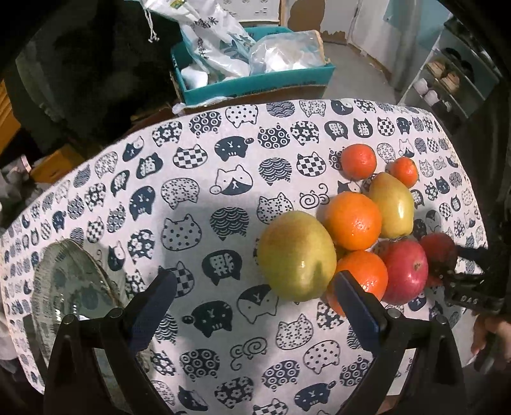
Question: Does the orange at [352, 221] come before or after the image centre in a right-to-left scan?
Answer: Before

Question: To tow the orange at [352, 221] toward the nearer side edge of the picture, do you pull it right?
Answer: Yes

